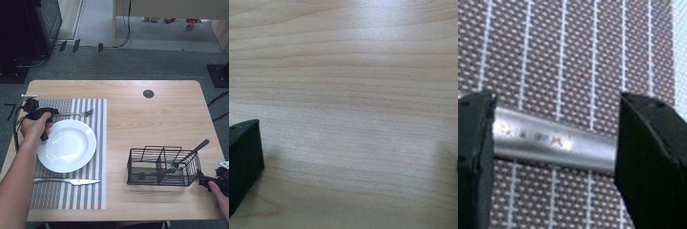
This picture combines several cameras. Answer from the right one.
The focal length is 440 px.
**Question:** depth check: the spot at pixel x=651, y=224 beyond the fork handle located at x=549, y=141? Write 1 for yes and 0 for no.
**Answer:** 0

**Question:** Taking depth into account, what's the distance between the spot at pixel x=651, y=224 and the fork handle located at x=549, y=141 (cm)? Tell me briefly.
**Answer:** Close to 4.2 cm.

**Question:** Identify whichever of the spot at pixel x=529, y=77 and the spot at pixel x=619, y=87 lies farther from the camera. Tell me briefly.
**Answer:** The spot at pixel x=619, y=87, I'd say.

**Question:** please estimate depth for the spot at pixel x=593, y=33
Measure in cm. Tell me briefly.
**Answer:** 14.6 cm from the camera.

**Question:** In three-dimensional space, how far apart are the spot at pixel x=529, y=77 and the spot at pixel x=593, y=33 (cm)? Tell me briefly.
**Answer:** The distance is about 3.2 cm.

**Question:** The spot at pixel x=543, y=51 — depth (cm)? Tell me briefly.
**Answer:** I'd say 13.1 cm.

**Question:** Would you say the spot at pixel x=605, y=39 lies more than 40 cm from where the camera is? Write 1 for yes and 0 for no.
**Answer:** 0

